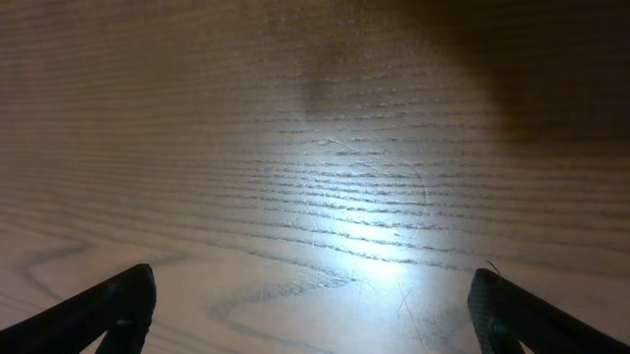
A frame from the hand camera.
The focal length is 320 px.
> Is the point at (283,158) nearer the camera than the point at (239,325) is?
yes
> How far away does the point at (54,56) sit from the point where this was shot?
Its depth is about 18.1 cm.
> Can you tell how far the point at (220,339) is from the camera?
The depth is 22.8 cm.
> Relative to the camera, is the point at (443,151) farther off than the point at (229,314)?
no
> Tell me how far into the scene the point at (194,236) sits, measured from the camera.
The point at (194,236) sits about 20.0 cm away.
> Measure how far the point at (283,158) and the point at (239,325) are from each other.
Around 12.9 cm.
> What distance separates the point at (229,314) from the point at (194,236)?
Best guess: 6.1 cm.
> Compute the norm of the vector from the point at (220,339) to the point at (443,151).
The distance is about 19.9 cm.
